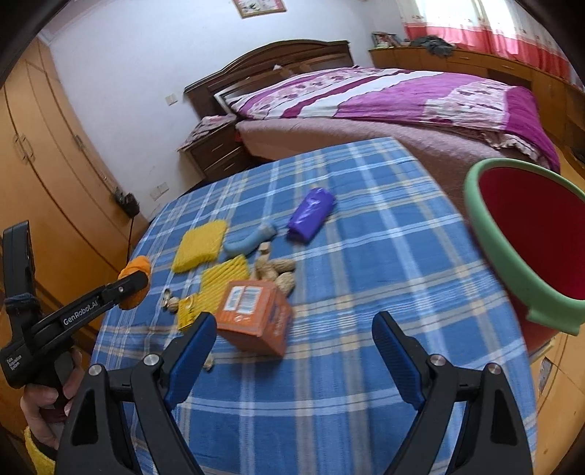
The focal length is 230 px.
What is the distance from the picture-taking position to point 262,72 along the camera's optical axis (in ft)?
5.331

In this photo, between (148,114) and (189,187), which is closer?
(148,114)

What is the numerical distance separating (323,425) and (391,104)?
925 millimetres

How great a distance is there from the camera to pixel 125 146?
1.335 meters

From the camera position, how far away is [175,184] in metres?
1.768

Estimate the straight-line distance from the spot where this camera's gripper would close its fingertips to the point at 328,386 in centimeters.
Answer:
6.7

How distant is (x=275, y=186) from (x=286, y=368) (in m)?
0.290

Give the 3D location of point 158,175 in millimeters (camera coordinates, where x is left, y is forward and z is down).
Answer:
(1193, 1634, -692)

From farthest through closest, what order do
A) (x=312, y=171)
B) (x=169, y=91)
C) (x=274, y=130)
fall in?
(x=169, y=91)
(x=274, y=130)
(x=312, y=171)

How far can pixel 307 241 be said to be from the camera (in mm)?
247

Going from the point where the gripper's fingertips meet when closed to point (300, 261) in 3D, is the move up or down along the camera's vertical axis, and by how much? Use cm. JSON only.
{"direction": "up", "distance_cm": 2.9}

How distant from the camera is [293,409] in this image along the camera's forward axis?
13.8cm

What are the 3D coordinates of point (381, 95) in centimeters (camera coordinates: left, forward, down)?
(-37.5, 72.4, -67.1)

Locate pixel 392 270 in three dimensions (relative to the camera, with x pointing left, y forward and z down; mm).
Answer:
(-89, 190, 15)

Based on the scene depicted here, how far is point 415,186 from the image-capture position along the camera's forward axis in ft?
0.830

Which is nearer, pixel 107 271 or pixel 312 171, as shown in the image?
pixel 312 171

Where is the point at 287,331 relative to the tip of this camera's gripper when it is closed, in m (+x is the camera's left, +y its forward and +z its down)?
(0.006, 0.045, 0.026)

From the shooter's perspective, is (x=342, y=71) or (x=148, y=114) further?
(x=342, y=71)

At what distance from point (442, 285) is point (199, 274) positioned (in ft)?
0.900

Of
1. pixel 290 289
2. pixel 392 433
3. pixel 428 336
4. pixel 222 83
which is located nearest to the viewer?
pixel 392 433

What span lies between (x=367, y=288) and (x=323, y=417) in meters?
0.113

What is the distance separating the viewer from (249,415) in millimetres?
143

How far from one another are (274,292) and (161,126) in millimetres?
2034

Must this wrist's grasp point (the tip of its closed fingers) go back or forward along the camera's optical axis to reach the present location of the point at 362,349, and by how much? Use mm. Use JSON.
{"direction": "forward", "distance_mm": 24}

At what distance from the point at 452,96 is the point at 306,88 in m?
1.274

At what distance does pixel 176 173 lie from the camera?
1.724 metres

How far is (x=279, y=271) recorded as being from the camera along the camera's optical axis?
0.225 meters
